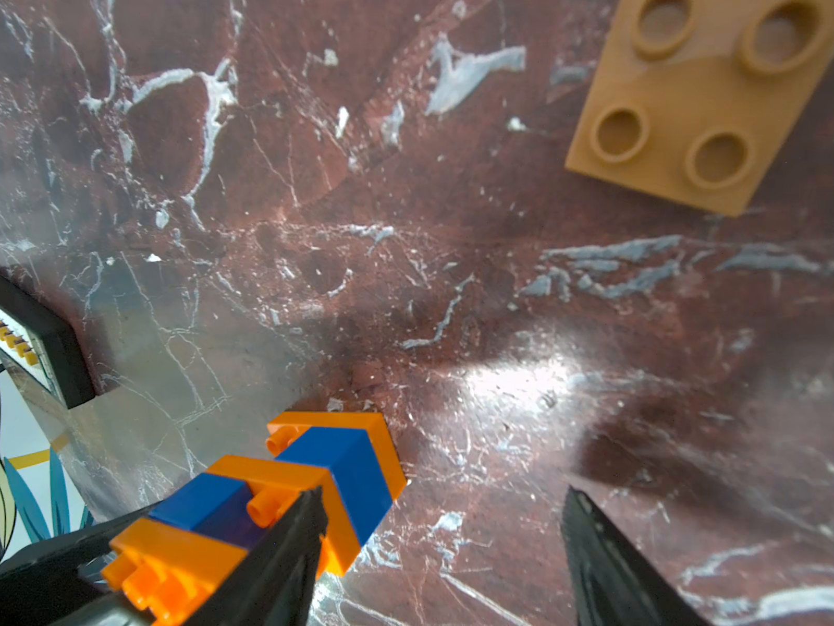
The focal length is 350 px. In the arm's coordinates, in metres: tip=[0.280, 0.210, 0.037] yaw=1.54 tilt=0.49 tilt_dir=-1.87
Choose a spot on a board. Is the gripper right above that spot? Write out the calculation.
Board: pixel (35, 335)
Spot straight below the gripper: (480, 442)
Gap right in the image: about -0.338 m
Gap up in the image: about -0.025 m (measured in the arm's xy plane; from this camera angle, the point appears above the landing spot)
Image right, in the arm's axes = (cos(yaw), sin(yaw)) = (cos(1.54), sin(1.54)) = (0.031, 1.000)
Image up, in the arm's axes = (-sin(yaw), cos(yaw)) = (-1.000, 0.031)
Move = gap right * image right + gap up * image up = -0.338 * (0.031, 1.000) + (-0.025) * (-1.000, 0.031) = (0.015, -0.339) m
Goal = tip + move = (0.280, 0.210) + (0.015, -0.339) = (0.295, -0.129) m
Distance to move = sqrt(0.015^2 + (-0.339)^2) = 0.339 m
Lined up (within 0.02 m)? 0.339 >= 0.02, so no
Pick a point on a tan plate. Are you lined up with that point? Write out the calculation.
Tan plate: pixel (707, 108)
Spot straight below the gripper: (480, 442)
Gap right in the image: about 0.042 m
Gap up in the image: about 0.089 m
Image right, in the arm's axes = (cos(yaw), sin(yaw)) = (cos(1.54), sin(1.54)) = (0.031, 1.000)
Image up, in the arm's axes = (-sin(yaw), cos(yaw)) = (-1.000, 0.031)
Move = gap right * image right + gap up * image up = 0.042 * (0.031, 1.000) + 0.089 * (-1.000, 0.031) = (-0.088, 0.045) m
Goal = tip + move = (0.280, 0.210) + (-0.088, 0.045) = (0.192, 0.255) m
Distance to move = sqrt((-0.088)^2 + 0.045^2) = 0.099 m
Lined up (within 0.02 m)? 0.099 >= 0.02, so no
